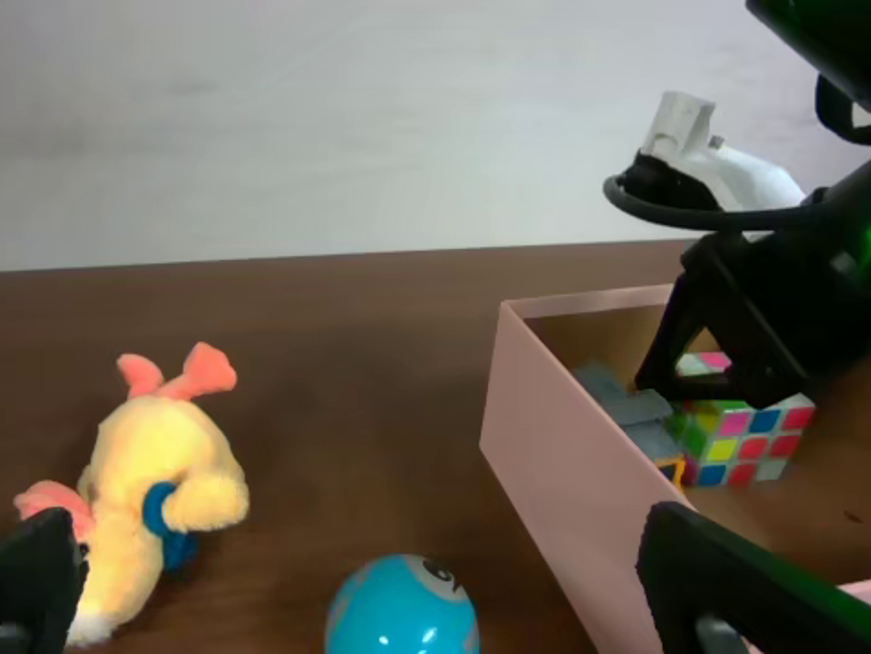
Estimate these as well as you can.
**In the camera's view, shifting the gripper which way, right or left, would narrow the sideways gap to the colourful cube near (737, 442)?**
Right

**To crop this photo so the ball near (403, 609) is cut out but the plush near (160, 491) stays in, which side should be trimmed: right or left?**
Right

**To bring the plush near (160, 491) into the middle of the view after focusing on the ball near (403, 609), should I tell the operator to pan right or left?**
Left

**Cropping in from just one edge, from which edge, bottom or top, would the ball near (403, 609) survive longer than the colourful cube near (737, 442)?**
Top

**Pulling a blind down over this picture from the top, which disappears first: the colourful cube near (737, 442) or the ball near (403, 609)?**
The colourful cube

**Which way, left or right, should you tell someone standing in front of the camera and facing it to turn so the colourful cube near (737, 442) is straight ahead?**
Left

